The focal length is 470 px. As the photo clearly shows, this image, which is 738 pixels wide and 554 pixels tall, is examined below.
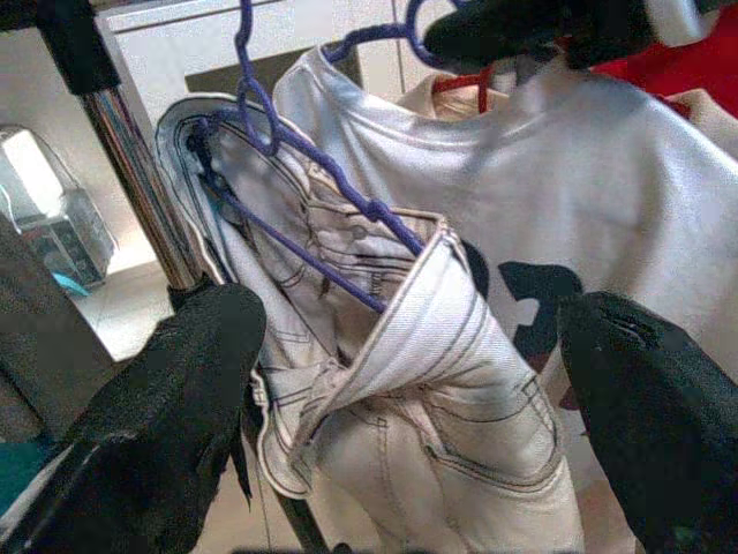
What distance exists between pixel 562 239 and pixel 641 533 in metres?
0.198

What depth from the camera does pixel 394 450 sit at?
259mm

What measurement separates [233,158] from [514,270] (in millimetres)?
199

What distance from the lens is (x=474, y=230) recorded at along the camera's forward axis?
0.279 m

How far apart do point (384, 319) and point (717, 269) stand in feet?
0.548

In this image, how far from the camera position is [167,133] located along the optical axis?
1.008 ft

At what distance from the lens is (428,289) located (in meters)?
0.152

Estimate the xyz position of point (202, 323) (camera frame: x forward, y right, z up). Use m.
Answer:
(0.079, -0.029, -0.008)

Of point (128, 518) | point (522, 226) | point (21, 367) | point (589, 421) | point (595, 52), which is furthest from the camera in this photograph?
point (21, 367)

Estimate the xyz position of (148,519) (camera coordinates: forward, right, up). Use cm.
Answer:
(6.3, -3.1, -3.3)

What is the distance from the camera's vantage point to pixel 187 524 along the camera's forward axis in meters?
0.070

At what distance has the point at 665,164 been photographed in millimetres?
207

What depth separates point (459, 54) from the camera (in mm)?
204

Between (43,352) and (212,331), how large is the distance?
105.5 centimetres

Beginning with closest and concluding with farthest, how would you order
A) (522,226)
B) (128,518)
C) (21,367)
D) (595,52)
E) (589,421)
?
1. (128,518)
2. (589,421)
3. (595,52)
4. (522,226)
5. (21,367)

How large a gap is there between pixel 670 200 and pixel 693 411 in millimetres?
180

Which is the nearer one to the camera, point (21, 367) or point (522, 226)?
point (522, 226)

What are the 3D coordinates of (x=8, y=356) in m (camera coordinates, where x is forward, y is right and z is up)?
(0.893, -0.708, -0.153)

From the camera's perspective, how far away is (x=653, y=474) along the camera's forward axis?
70mm

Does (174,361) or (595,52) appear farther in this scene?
(595,52)

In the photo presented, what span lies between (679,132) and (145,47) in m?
0.592

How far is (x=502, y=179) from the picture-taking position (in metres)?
0.255
